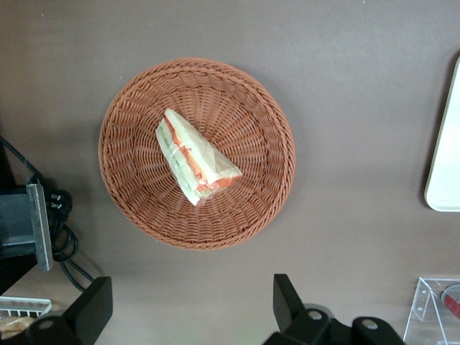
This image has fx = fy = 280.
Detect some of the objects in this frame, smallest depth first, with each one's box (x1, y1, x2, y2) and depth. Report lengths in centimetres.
wrapped sandwich: [156, 109, 242, 206], 35.4 cm
brown wicker basket: [99, 58, 295, 250], 42.5 cm
clear acrylic box: [403, 277, 460, 345], 56.0 cm
white plastic basket: [0, 296, 52, 319], 56.1 cm

